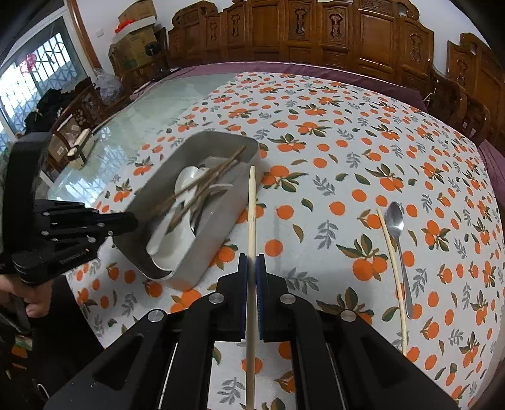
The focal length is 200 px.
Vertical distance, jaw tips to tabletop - 7.8 centimeters
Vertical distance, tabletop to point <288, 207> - 0.0 centimeters
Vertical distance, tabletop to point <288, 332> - 12.2 centimeters
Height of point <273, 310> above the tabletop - 11.9 centimeters
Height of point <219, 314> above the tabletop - 12.5 centimeters
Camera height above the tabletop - 20.5 centimeters
